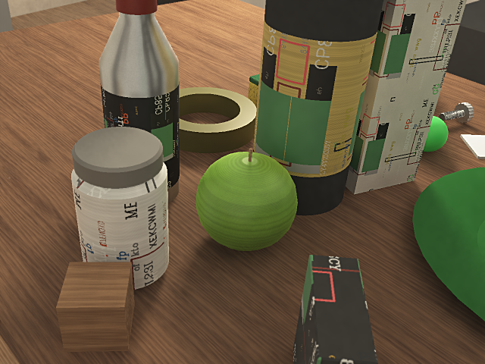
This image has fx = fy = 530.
Operator: What depth would a depth sensor at the camera report for the point at (395, 117)?
Robot: I'd say 459 millimeters.
Operator: camera to the point at (211, 174) distance pls
Robot: Maybe 389 millimeters.
Operator: Which one is farther, camera-wise: the jar at (123, 200) or the bottle at (142, 81)?
Robot: The bottle is further away.
Operator: which is deeper the point at (475, 331) or the bolt at (459, 114)
Robot: The bolt at (459, 114) is the farther one.
Operator: Checking: how far is the bolt at (459, 114) from the bottle at (142, 81)?
Robot: Somewhere around 404 millimeters.
